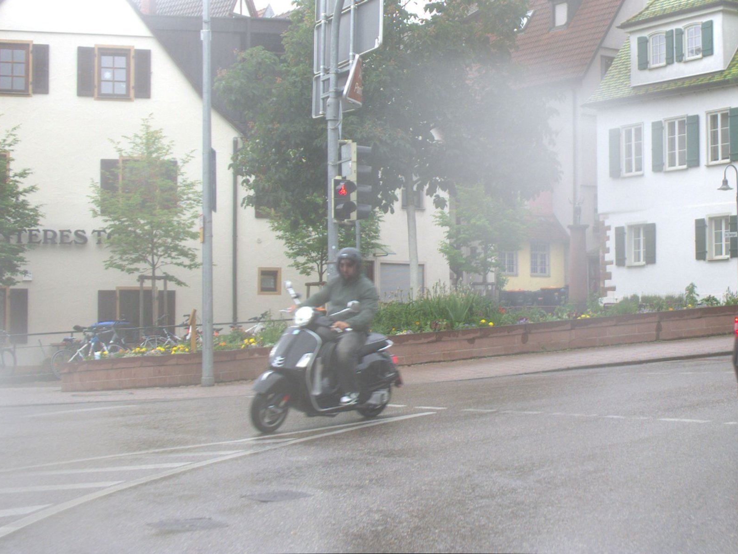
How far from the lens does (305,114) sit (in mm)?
26197

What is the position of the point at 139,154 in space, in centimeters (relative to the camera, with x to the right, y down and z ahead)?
(-584, -308, 4027)

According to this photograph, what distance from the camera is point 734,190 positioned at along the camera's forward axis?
49317 millimetres

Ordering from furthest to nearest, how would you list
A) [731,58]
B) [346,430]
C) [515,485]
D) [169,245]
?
[731,58] > [169,245] > [346,430] > [515,485]

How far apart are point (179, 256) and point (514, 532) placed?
32.6 metres

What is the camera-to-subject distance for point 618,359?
2182 cm

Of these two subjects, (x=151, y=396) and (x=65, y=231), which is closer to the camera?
(x=151, y=396)

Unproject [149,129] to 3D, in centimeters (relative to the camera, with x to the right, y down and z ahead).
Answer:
(-561, -372, 4040)

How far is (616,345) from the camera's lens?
24.6m

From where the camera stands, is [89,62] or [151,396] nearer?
[151,396]

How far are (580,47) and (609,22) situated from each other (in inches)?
58.4

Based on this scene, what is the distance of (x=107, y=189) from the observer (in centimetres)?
4008

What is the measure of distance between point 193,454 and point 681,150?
40718 mm

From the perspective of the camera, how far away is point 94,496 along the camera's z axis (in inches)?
394

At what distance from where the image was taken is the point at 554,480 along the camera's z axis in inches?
391

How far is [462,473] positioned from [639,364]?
11.1 m

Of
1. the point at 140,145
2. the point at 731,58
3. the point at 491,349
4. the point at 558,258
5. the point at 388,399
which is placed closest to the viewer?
the point at 388,399

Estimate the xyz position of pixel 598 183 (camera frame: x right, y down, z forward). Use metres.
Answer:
(8.98, -3.64, 61.58)

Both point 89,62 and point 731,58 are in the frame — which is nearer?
point 89,62

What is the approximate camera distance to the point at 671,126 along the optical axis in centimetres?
5159

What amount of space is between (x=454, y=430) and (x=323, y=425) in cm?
160

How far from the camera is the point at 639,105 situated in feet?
174

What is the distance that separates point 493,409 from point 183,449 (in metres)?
3.40
